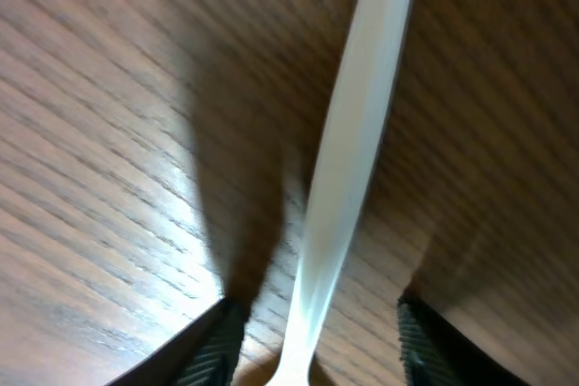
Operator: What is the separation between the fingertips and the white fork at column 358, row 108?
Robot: About 5.8cm straight-line.
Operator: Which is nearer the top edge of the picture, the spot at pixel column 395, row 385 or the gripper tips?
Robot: The gripper tips are closer to the top edge than the spot at pixel column 395, row 385.
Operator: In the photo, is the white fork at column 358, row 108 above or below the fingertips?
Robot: The white fork at column 358, row 108 appears above the fingertips in the photo.
